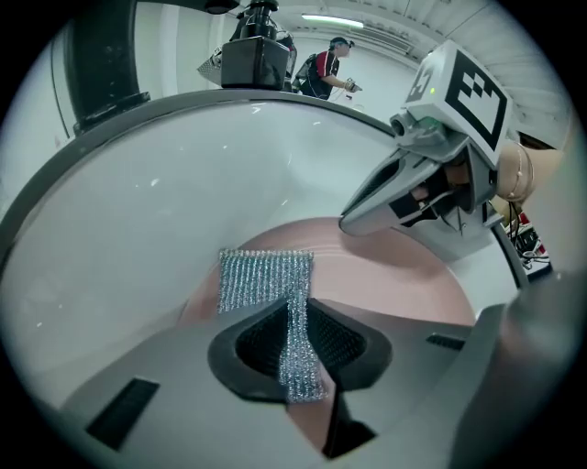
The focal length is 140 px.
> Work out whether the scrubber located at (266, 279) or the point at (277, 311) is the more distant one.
scrubber located at (266, 279)
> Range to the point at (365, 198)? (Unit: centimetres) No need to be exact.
12
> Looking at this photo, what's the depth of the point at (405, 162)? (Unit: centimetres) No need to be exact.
9
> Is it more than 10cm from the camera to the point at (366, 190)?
yes
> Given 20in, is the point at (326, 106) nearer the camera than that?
yes
